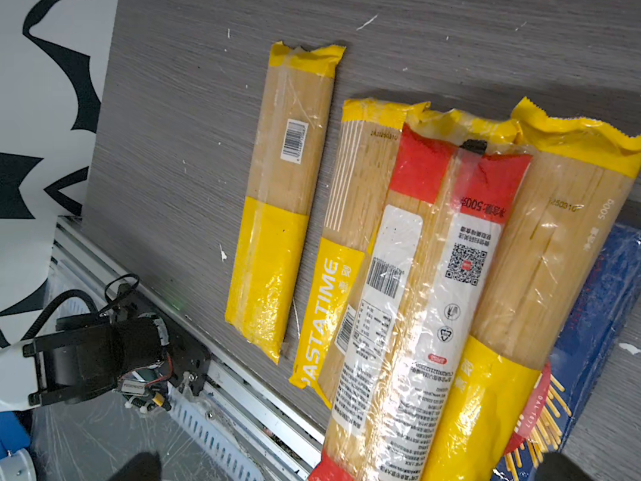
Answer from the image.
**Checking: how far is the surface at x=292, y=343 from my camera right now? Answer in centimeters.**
44.9cm

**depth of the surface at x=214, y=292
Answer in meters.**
0.521m

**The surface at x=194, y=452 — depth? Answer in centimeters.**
54.1cm

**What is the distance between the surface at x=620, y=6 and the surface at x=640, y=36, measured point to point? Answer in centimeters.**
2.5cm

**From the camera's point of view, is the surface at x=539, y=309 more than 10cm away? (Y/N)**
Y

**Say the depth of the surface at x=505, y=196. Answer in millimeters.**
248mm

